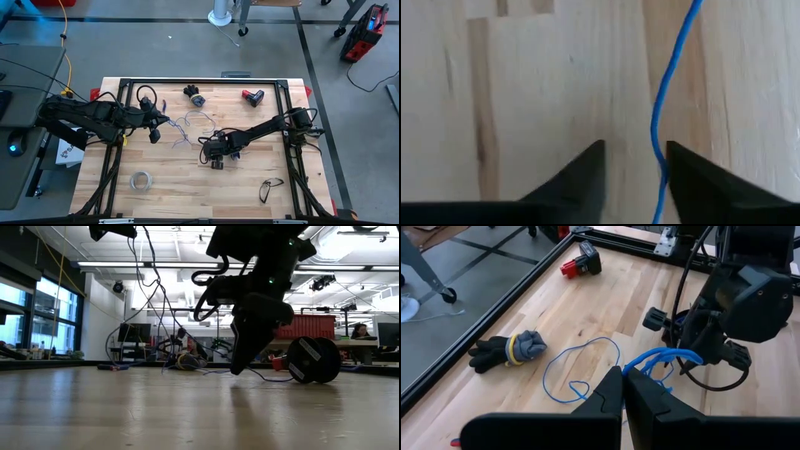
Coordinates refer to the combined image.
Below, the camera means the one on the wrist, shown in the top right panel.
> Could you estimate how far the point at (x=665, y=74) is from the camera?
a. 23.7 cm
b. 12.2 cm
b. 12.2 cm
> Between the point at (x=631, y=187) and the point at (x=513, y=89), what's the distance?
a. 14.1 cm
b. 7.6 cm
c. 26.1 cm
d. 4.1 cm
b. 7.6 cm
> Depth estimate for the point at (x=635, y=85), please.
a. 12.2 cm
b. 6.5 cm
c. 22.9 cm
a. 12.2 cm
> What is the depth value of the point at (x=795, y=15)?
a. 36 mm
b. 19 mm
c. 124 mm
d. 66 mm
c. 124 mm
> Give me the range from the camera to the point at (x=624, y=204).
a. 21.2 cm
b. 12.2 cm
b. 12.2 cm
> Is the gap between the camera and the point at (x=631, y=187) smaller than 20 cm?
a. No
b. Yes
b. Yes
